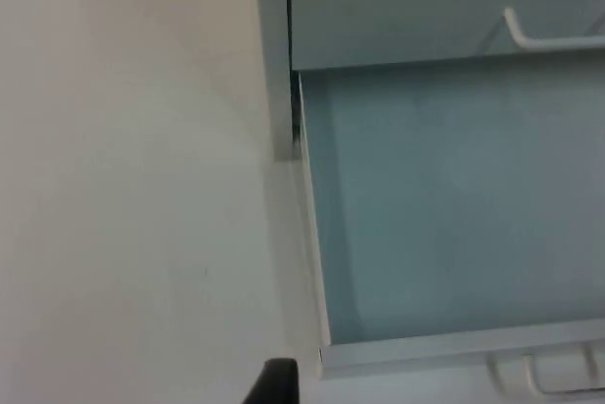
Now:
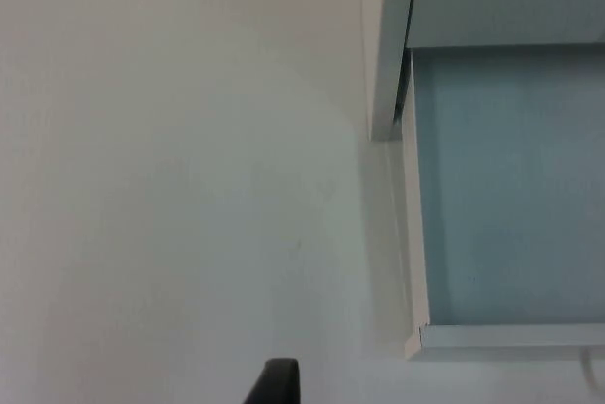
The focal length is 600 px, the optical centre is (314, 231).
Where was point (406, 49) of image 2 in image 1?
[293, 71]
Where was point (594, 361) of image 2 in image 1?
[500, 364]
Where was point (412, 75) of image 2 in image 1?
[301, 97]
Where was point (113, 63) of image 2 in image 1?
[3, 98]
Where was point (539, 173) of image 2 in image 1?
[438, 184]
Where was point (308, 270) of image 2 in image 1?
[216, 298]
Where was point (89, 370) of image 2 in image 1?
out of view
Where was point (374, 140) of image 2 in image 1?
[277, 160]
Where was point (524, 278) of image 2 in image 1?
[429, 288]
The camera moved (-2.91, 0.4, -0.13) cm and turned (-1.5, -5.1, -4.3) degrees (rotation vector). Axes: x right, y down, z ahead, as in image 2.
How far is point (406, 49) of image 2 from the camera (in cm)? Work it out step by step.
In image 1: (293, 71)
Lens distortion: small
Corrected for the turn = (293, 71) rotated by (1.5, 5.1, 4.3) degrees = (359, 55)
Shift in x = 359 − 406 = -47 px
Pixels from centre = 359 − 314 = 45 px
Depth = (focal length × move right − pixels from centre × move ahead) / shift = (600 × (-2.91) − 45 × (-0.13)) / (-47) = (-1746 − (-5.85)) / (-47) = -1740.15 / (-47) = 37.0 cm
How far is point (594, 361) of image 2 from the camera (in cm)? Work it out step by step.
In image 1: (500, 364)
Lens distortion: small
Corrected for the turn = (500, 364) rotated by (1.5, 5.1, 4.3) degrees = (549, 367)
Shift in x = 549 − 594 = -45 px
Pixels from centre = 549 − 314 = 235 px
Depth = (focal length × move right − pixels from centre × move ahead) / shift = (600 × (-2.91) − 235 × (-0.13)) / (-45) = (-1746 − (-30.55)) / (-45) = -1715.45 / (-45) = 38.1 cm
